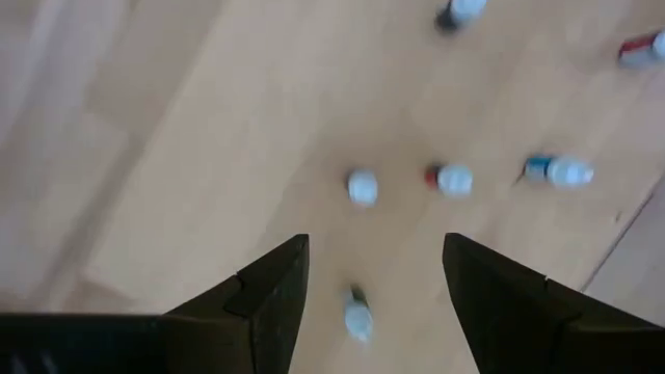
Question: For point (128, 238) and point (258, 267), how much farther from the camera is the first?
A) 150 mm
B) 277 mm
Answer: A

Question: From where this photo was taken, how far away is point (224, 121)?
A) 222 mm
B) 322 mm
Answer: A

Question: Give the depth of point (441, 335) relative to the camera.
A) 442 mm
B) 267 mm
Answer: B

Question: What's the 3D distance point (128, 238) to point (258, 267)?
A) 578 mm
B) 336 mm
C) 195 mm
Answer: C

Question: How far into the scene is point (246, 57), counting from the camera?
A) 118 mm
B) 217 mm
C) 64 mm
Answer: B

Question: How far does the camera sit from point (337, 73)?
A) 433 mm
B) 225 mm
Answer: B

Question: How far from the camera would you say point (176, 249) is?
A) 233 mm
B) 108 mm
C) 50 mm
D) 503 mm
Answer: A

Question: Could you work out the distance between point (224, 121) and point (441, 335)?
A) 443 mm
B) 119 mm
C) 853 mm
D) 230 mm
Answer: D

